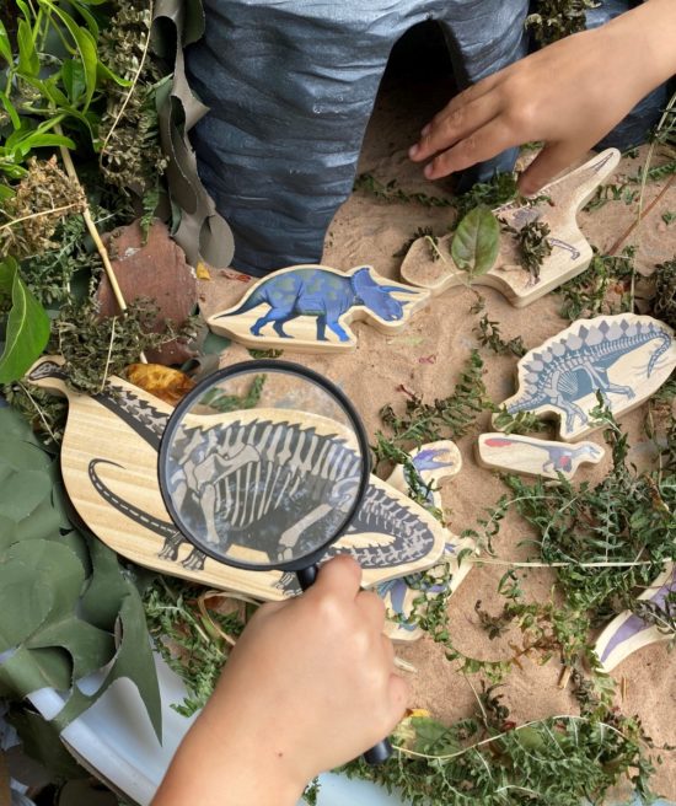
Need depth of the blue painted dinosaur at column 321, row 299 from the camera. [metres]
It's 0.612 metres away.
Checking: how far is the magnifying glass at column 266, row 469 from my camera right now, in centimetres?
45.8 centimetres from the camera.
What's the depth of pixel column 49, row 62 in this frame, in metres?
Estimated at 0.563 metres.
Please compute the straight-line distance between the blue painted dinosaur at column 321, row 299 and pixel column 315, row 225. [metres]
I get 0.035 metres.
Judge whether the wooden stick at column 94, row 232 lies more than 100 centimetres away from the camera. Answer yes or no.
No
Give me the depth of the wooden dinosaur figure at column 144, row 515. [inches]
Approximately 21.8 inches.
